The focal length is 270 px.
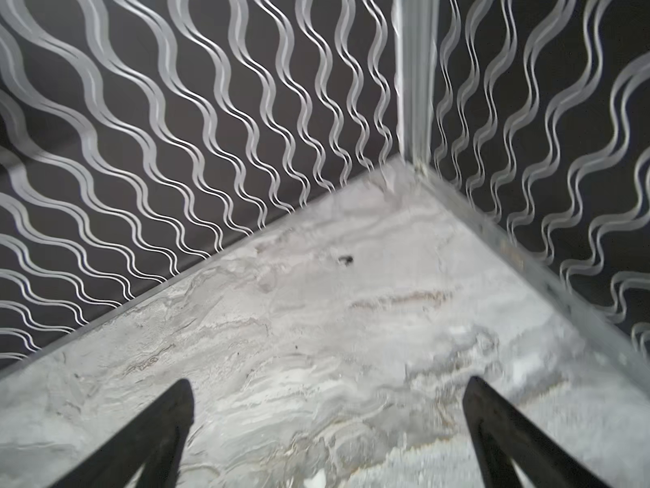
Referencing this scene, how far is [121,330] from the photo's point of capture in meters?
0.40

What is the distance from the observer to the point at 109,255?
1.356ft

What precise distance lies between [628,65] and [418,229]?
230mm

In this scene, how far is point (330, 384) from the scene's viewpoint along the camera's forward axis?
29.6 centimetres

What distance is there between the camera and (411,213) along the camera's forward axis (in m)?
0.39

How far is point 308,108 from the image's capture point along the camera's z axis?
0.39m

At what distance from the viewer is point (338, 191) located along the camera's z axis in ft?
1.48

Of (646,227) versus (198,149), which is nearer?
(646,227)

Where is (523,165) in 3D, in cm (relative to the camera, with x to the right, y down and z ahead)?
(22.0, -8.2, 29.5)

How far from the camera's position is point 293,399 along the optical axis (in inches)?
11.68

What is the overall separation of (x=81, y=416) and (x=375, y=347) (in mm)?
368

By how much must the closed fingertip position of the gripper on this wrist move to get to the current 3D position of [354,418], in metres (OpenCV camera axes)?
(0.026, 0.113, 0.178)

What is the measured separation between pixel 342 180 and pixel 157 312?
0.34 meters

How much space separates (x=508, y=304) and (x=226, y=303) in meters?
0.35

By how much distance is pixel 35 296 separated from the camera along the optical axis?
1.340 ft

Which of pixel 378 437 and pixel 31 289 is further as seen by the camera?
pixel 31 289

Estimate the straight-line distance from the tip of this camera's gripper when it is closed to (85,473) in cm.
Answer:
6.5

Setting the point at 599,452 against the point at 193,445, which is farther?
the point at 193,445

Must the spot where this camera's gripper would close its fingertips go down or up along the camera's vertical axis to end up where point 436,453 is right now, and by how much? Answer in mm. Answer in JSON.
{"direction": "down", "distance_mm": 125}

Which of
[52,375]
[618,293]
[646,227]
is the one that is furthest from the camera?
[52,375]

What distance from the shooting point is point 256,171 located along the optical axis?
0.42m

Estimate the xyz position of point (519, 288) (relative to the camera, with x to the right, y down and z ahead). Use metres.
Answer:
(0.219, 0.046, 0.300)

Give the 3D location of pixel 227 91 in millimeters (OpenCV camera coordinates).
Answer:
(-121, -176, 338)

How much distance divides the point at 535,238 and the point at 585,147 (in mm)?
109

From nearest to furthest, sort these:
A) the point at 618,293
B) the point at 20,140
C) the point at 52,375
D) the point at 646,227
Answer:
1. the point at 646,227
2. the point at 618,293
3. the point at 20,140
4. the point at 52,375

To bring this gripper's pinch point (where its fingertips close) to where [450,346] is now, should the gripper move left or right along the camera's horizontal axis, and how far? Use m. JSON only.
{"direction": "right", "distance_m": 0.129}

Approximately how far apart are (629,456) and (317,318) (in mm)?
291
